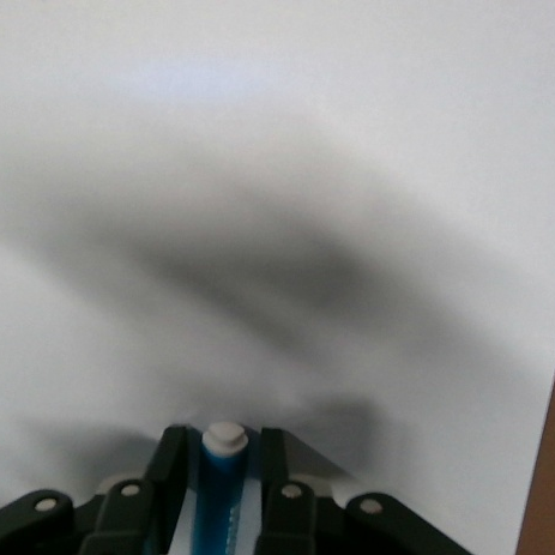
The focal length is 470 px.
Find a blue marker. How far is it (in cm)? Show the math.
Pixel: (223, 442)
Edges: (198, 497), (240, 501)
Span in pixels = √((240 - 198)² + (501 - 497)²) = 42 px
Real span ≈ 1.4 cm
Depth = focal length · real span / span in pixels = 470 · 1.4 / 42 = 15.7 cm
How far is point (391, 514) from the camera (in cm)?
10.7
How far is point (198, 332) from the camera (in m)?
0.15
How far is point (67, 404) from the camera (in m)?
0.16
